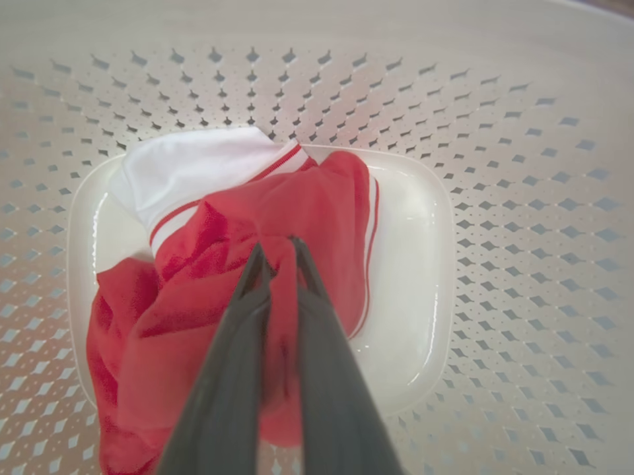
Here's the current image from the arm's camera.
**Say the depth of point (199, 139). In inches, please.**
about 7.5 inches

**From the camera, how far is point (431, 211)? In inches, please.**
about 9.6 inches

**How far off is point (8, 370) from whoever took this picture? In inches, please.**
about 5.7 inches

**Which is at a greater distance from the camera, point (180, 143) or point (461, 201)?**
point (461, 201)

